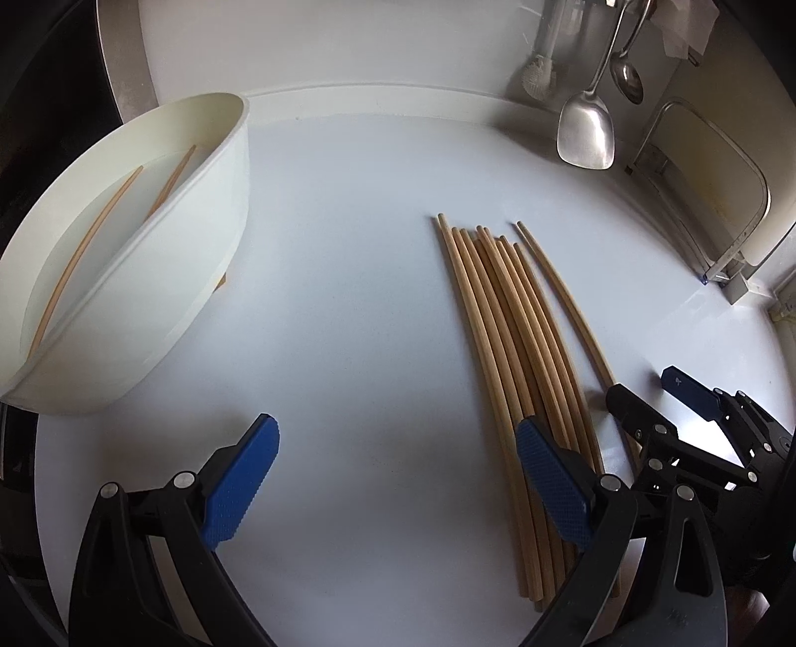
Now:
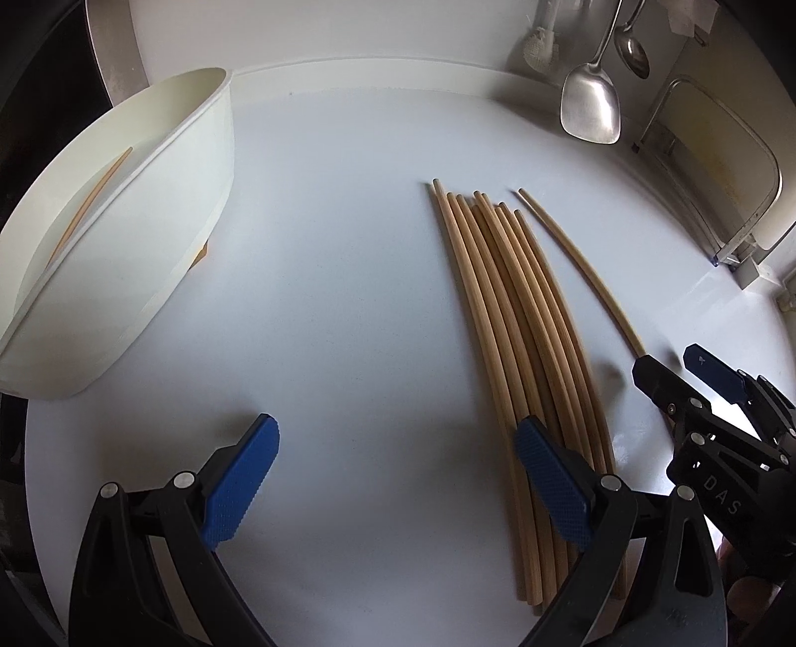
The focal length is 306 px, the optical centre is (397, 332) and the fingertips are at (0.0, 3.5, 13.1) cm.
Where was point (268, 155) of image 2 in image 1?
[279, 184]
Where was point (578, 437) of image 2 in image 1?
[568, 447]
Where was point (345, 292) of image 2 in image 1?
[359, 321]
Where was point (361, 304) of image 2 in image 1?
[374, 332]
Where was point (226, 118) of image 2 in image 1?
[244, 151]
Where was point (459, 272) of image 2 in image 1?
[463, 304]
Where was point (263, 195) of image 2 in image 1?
[277, 226]
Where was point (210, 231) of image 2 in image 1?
[228, 262]
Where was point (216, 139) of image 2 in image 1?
[236, 173]
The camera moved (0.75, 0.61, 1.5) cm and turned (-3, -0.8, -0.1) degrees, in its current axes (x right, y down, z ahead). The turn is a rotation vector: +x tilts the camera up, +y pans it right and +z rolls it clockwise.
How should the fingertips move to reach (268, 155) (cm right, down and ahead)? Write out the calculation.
Match in image 1: (279, 184)
Lens distortion: too large to triangulate
Estimated depth ≈ 19.2 cm
Right of the camera ≈ -10.0 cm
Down from the camera ≈ -13.6 cm
Offset = (right, down, depth) - fingertips = (-10.0, -13.6, 19.2) - (0.0, 3.5, 13.1) = (-10.0, -17.1, 6.1) cm
If I closed now, would that point be between the fingertips? no
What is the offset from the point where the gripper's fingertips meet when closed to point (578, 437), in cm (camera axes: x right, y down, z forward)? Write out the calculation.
Match in image 1: (568, 447)
Lens distortion: too large to triangulate
Estimated depth ≈ 11.1 cm
Right of the camera ≈ 7.9 cm
Down from the camera ≈ 4.6 cm
Offset = (right, down, depth) - fingertips = (7.9, 4.6, 11.1) - (0.0, 3.5, 13.1) = (7.9, 1.1, -2.0) cm
If I closed now, would that point be between the fingertips? no
